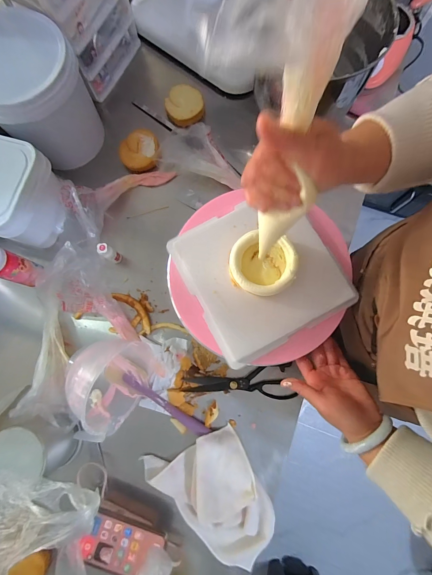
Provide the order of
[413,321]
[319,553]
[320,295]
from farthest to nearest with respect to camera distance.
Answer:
1. [319,553]
2. [320,295]
3. [413,321]

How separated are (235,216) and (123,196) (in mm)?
306

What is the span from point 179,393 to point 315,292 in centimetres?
31.9

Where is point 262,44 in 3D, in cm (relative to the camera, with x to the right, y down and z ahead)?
(2.9, -15.4, 17.0)

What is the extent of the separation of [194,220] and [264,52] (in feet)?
0.973

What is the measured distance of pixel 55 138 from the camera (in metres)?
0.531

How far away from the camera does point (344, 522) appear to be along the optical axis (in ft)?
3.816

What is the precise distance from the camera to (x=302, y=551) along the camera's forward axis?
113.4 centimetres

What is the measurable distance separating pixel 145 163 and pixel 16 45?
26.9 cm

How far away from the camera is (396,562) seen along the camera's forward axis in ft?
3.665

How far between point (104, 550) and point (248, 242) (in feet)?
1.801

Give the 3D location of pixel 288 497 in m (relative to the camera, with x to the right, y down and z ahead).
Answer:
(0.307, 0.891, 1.177)

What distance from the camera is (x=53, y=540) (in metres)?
0.293

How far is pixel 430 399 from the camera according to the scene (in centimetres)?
24.3

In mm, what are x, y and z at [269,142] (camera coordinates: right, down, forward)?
(44, -119, 221)

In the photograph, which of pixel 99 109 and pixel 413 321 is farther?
pixel 99 109

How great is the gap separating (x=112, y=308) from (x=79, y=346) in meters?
0.125

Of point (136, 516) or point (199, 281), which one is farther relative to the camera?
point (136, 516)

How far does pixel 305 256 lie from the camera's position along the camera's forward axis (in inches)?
16.95

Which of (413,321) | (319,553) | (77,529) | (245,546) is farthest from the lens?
(319,553)

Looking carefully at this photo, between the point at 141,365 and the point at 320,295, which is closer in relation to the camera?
the point at 320,295

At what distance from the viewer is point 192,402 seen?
0.529 meters

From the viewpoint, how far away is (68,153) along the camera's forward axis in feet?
1.892
